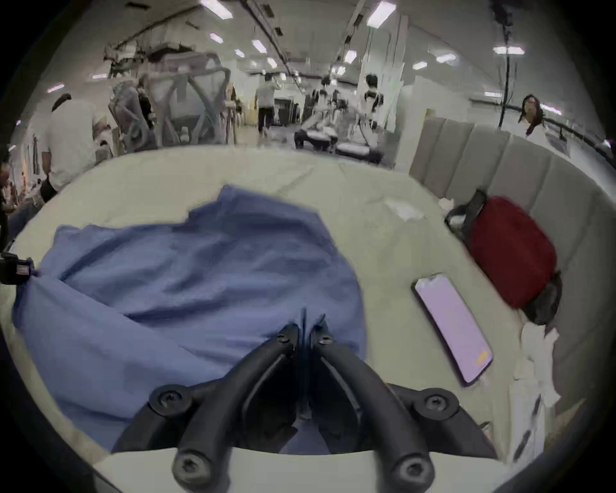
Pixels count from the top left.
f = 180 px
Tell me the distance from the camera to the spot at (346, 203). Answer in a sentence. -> That's 383 millimetres.
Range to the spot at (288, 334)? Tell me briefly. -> 93 millimetres from the camera.
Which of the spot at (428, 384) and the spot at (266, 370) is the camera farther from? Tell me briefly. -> Looks like the spot at (428, 384).
